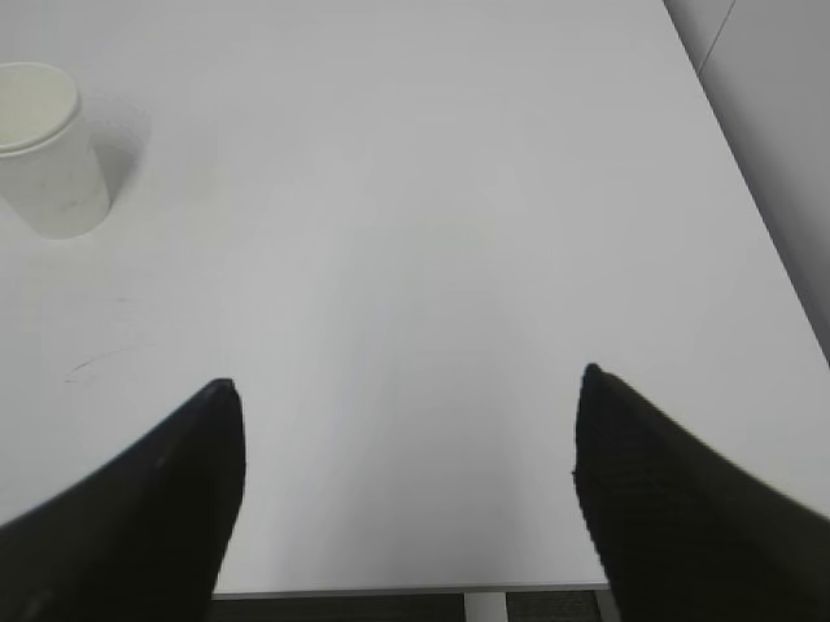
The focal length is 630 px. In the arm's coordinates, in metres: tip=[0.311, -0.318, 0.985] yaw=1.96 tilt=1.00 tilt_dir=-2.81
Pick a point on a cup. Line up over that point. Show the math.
Cup: pixel (53, 187)
Where the gripper would land: (367, 589)
Error right in the picture: about -0.188 m
Error up in the picture: about 0.212 m
Picture right, in the arm's axes = (cos(yaw), sin(yaw)) = (cos(1.96), sin(1.96)) = (-0.379, 0.925)
Picture up, in the arm's axes = (-sin(yaw), cos(yaw)) = (-0.925, -0.379)
Move = error right * picture right + error up * picture up = -0.188 * (-0.379, 0.925) + 0.212 * (-0.925, -0.379) = (-0.125, -0.254) m
New position = tip + move = (0.311, -0.318) + (-0.125, -0.254) = (0.186, -0.572) m
Length of the move = sqrt((-0.125)^2 + (-0.254)^2) = 0.283 m
Lined up before the move (within 0.02 m)? 0.283 >= 0.02, so no
